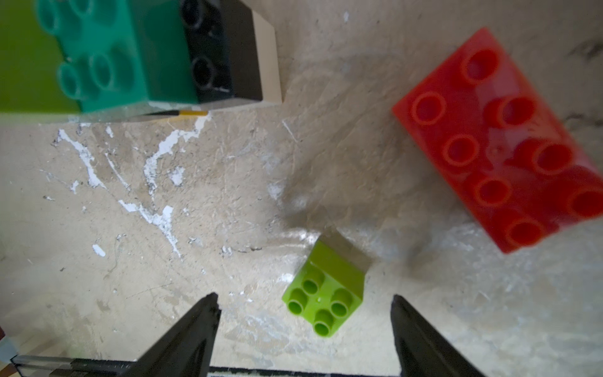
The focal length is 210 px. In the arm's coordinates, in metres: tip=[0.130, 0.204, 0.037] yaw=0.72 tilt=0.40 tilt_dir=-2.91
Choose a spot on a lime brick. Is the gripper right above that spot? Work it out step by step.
Lime brick: at (325, 291)
Where the gripper would land: (307, 294)
Gap right in the image ~ 0.007 m
Gap up in the image ~ -0.001 m
Image right, in the arm's axes = (cos(yaw), sin(yaw)) = (cos(0.72), sin(0.72)) = (0.752, 0.659)
Image up, in the arm's axes = (-sin(yaw), cos(yaw)) = (-0.659, 0.752)
Move = gap right * image right + gap up * image up = 0.007 * (0.752, 0.659) + (-0.001) * (-0.659, 0.752) = (0.006, 0.004) m
Goal = tip + move = (0.130, 0.204) + (0.006, 0.004) = (0.136, 0.208) m
Distance to move = sqrt(0.006**2 + 0.004**2) = 0.007 m
Lined up (within 0.02 m)? 0.007 < 0.02, so yes
